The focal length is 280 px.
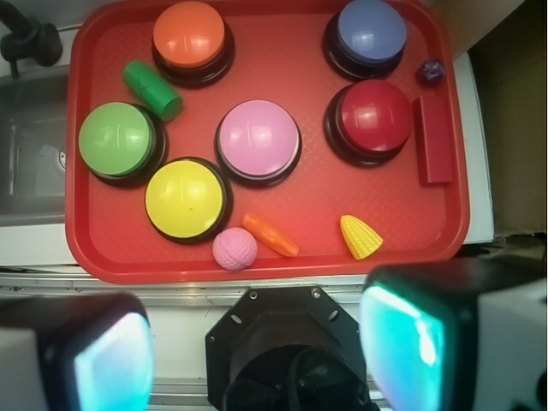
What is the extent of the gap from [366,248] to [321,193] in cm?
6.9

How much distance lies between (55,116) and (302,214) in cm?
29.3

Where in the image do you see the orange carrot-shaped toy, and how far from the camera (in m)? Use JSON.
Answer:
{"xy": [271, 235], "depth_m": 0.266}

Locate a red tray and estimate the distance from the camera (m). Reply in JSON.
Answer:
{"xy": [86, 249], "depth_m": 0.275}

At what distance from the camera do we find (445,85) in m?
0.284

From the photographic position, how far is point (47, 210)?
0.292m

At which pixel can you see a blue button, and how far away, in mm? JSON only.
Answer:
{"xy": [370, 32], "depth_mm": 264}

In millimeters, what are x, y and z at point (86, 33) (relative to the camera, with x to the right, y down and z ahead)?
(-185, -187, 280)

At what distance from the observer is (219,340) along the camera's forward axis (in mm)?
270

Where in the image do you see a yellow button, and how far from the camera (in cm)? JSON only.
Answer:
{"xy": [185, 198], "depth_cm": 24.7}

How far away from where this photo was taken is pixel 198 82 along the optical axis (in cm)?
27.8

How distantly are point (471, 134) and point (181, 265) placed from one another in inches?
13.65

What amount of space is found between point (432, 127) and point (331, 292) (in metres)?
0.197

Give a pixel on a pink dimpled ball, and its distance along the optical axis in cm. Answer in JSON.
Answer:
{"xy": [235, 249], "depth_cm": 25.0}

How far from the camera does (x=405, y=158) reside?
289mm

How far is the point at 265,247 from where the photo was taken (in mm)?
276

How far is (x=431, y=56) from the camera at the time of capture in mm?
295

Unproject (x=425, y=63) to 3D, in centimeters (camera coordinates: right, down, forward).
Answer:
(17.4, -15.3, 28.2)

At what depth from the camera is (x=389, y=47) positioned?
265 mm

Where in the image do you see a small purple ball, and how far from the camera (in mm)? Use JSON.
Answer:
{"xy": [431, 70], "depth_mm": 279}
